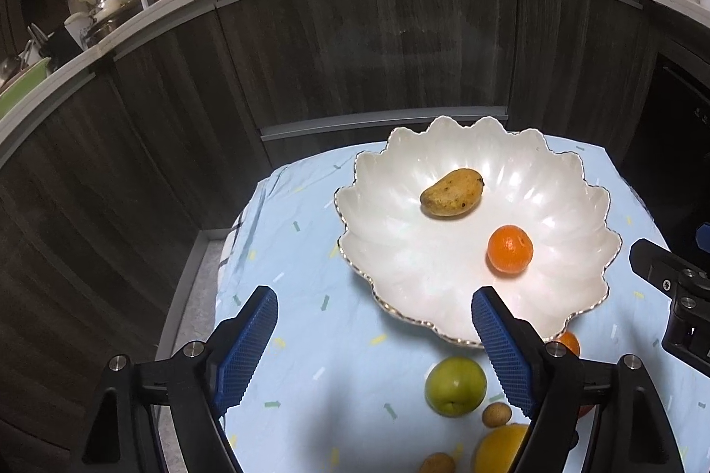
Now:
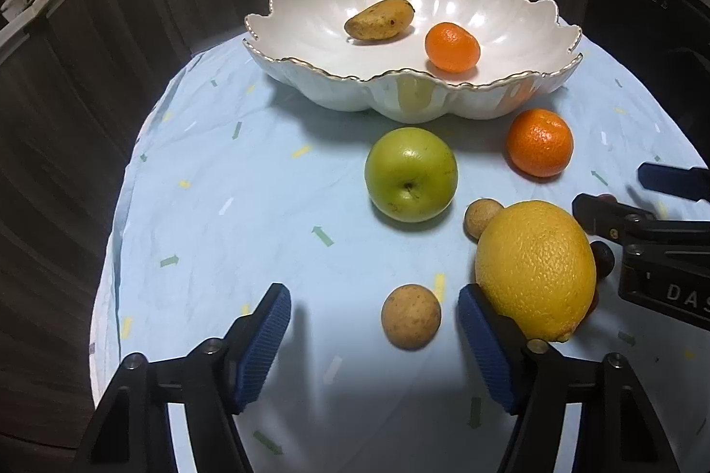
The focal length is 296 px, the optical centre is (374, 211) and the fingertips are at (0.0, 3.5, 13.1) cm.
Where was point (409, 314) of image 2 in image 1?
[436, 471]
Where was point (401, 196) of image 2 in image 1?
[446, 405]
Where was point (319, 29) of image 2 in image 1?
[398, 195]
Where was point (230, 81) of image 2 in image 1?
[311, 232]
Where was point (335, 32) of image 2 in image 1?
[411, 198]
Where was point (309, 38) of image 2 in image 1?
[387, 206]
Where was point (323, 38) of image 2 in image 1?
[400, 206]
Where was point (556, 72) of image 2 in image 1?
[592, 307]
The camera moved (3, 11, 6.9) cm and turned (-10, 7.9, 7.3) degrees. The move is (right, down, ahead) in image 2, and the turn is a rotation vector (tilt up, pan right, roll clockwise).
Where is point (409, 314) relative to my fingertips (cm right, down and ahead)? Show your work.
Same point in image 1: (436, 471)
Lens distortion: too large to triangulate
Depth ≈ 11.2 cm
Right of the camera ≈ 1.4 cm
Down from the camera ≈ 4.1 cm
From the fingertips = (right, down, depth) - fingertips = (1.4, 4.1, 11.2) - (0.0, 3.5, 13.1) = (1.4, 0.6, -1.9) cm
Is that point where the fingertips would close? yes
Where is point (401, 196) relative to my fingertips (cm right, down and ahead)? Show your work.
Same point in image 1: (446, 405)
Lens distortion: too large to triangulate
Depth ≈ 13.7 cm
Right of the camera = (x - centre x) * depth / focal length = (401 - 374) * 13.7 / 296 = 1.2 cm
Down from the camera = (y - centre y) * depth / focal length = (196 - 211) * 13.7 / 296 = -0.7 cm
From the fingertips = (right, down, depth) - fingertips = (1.2, -0.7, 13.7) - (0.0, 3.5, 13.1) = (1.2, -4.2, 0.6) cm
Is that point where the fingertips would close? no
